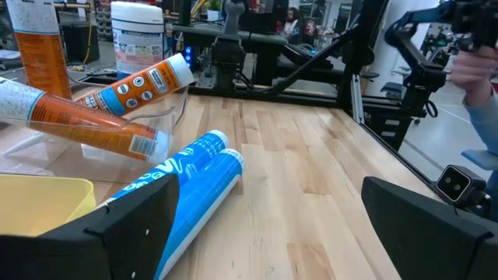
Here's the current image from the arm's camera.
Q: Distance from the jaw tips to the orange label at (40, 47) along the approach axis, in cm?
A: 25.9 cm.
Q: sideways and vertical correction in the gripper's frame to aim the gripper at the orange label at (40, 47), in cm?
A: Left: 29.2 cm, up: 6.2 cm.
